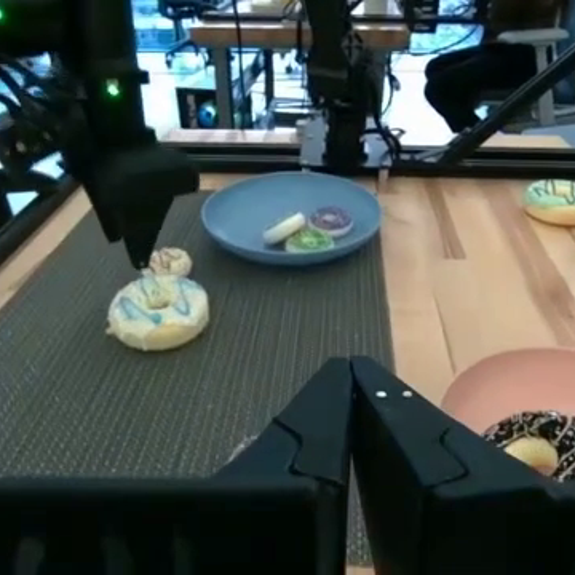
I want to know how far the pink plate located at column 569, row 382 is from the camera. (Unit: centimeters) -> 38.4 centimeters
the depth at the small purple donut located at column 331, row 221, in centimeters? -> 58.3 centimeters
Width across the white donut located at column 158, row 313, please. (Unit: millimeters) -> 82 millimeters
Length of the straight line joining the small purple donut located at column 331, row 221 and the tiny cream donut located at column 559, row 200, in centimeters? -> 28.4 centimeters
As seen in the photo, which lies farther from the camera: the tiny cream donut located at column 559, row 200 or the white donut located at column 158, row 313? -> the tiny cream donut
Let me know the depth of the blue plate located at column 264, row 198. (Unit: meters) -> 0.648 meters
